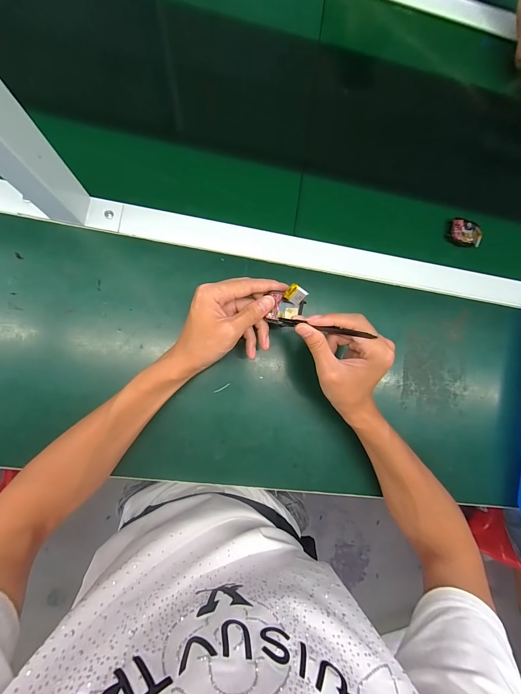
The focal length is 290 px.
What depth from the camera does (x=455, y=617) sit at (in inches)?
11.25

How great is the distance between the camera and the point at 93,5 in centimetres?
48.2

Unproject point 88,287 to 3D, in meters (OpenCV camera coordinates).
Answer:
(-0.213, -0.074, 0.364)

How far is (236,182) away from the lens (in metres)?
0.47

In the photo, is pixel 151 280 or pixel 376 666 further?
pixel 151 280

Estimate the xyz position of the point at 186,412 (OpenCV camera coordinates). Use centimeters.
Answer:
(-9.4, 8.2, 37.3)

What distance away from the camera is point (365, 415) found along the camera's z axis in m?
0.34

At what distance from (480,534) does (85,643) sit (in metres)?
1.05

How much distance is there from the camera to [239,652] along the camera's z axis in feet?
0.69

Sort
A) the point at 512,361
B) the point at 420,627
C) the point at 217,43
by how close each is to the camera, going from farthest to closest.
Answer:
the point at 217,43 > the point at 512,361 > the point at 420,627

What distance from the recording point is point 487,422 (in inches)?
17.31

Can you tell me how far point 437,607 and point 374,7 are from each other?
0.94 metres

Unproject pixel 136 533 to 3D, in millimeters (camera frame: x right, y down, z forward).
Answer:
(-168, 251, 397)

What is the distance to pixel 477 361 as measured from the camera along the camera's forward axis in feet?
1.44

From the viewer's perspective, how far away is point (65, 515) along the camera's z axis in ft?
1.01

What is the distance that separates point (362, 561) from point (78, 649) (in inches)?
46.28

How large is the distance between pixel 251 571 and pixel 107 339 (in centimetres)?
31.7

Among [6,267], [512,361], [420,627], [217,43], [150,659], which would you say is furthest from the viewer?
[217,43]

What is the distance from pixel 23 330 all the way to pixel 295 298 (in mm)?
325

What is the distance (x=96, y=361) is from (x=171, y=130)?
69.7 cm

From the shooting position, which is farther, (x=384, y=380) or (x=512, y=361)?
(x=512, y=361)

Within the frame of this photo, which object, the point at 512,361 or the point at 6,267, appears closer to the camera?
the point at 6,267

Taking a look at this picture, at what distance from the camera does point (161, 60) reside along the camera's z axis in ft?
2.00
